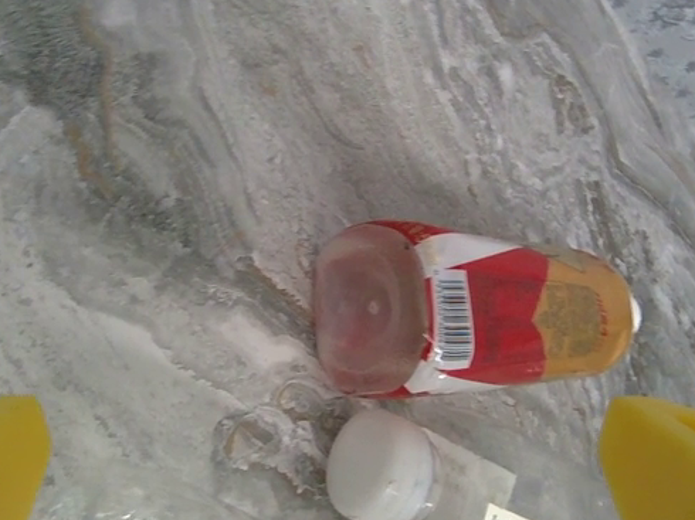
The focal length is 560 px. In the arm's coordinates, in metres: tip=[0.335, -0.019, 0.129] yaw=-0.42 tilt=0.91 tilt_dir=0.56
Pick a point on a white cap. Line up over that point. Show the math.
White cap: at (382, 465)
Spot straight below the gripper: (120, 399)
Error right in the picture ≈ 0.083 m
Error up in the picture ≈ -0.023 m
Picture right, in the arm's axes = (cos(yaw), sin(yaw)) = (cos(-0.42), sin(-0.42)) = (0.913, -0.408)
Picture up, in the arm's axes = (-sin(yaw), cos(yaw)) = (0.408, 0.913)
Move = error right × picture right + error up × picture up = 0.083 × (0.913, -0.408) + (-0.023) × (0.408, 0.913) = (0.066, -0.055) m
Target = tip + move = (0.335, -0.019) + (0.066, -0.055) = (0.401, -0.074) m
Distance to move = √(0.066² + (-0.055)²) = 0.086 m
Already lined up (within 0.02 m)? 0.086 ≥ 0.02, so no
